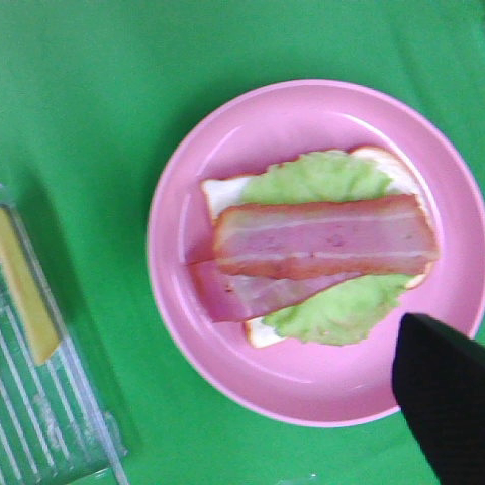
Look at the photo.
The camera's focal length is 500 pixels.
> Using clock directions with 12 straight ahead, is the sandwich nearer 9 o'clock or 3 o'clock for someone in front of the camera facing it? Answer in JSON.
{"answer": "9 o'clock"}
> If one arm comes in from the left edge of the photo and another from the right, which arm is farther from the green cloth at <67, 101>, left or right? Answer in JSON.
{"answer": "right"}
